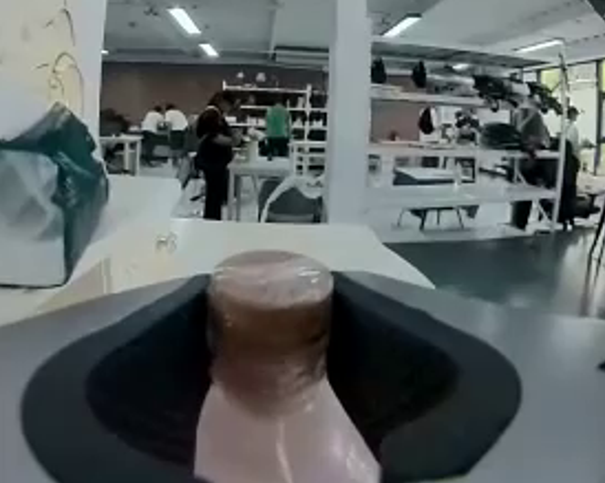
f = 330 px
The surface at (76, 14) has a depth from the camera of 0.26 meters.
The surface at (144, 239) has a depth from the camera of 0.30 meters.
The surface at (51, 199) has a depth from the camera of 0.13 meters.
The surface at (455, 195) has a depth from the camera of 2.96 meters.
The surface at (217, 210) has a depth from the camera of 3.21 meters.
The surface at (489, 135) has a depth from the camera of 2.70 meters.
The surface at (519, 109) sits 2.48 meters from the camera.
